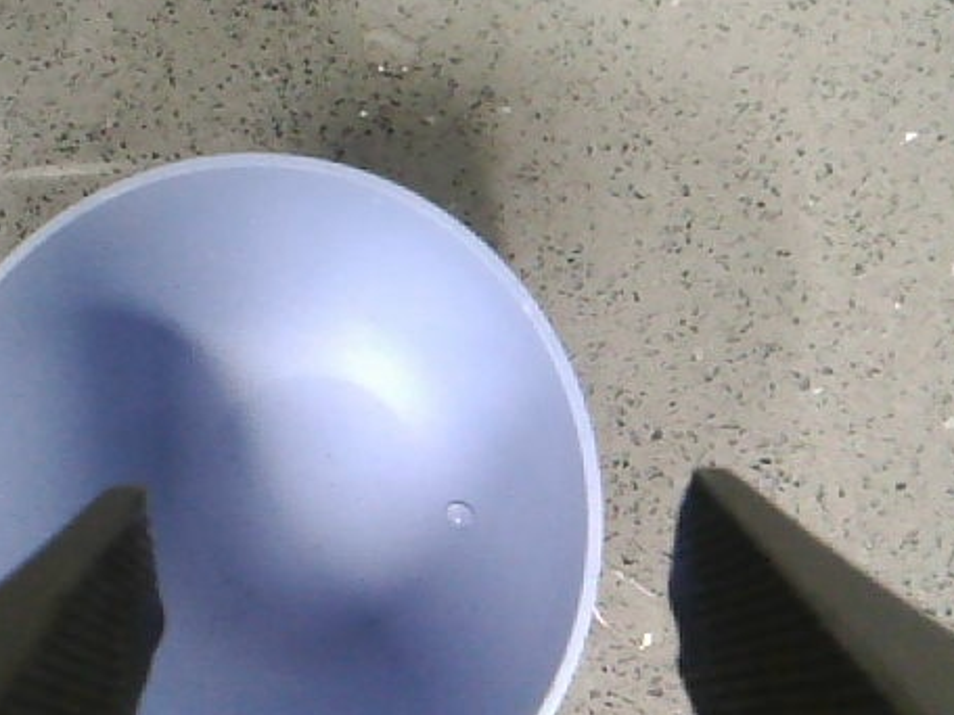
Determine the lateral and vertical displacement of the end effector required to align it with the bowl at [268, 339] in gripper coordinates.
left: 40 mm, down: 42 mm

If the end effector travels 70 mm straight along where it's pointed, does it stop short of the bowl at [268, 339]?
yes

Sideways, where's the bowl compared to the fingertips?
left: 40 mm

